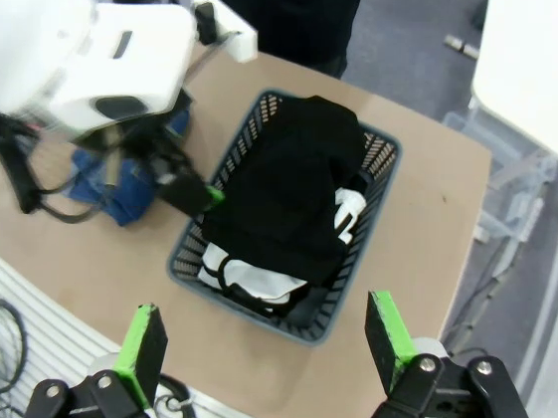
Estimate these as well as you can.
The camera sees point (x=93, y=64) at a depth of 0.164 metres.
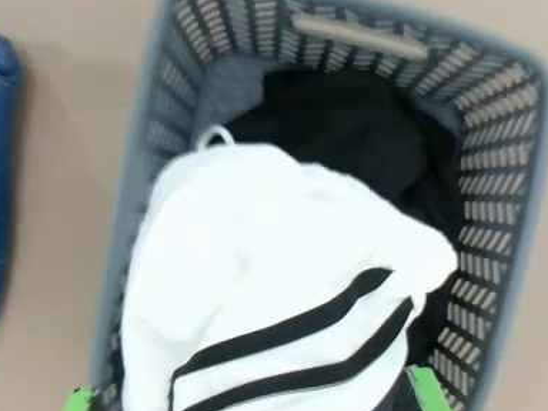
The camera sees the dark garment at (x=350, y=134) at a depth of 0.311 metres.
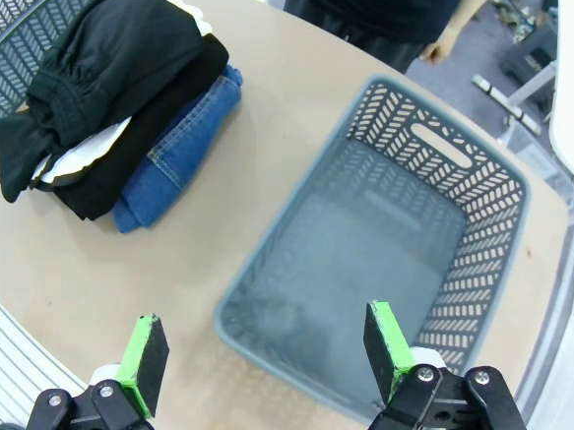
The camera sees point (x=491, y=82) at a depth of 1.713 metres.
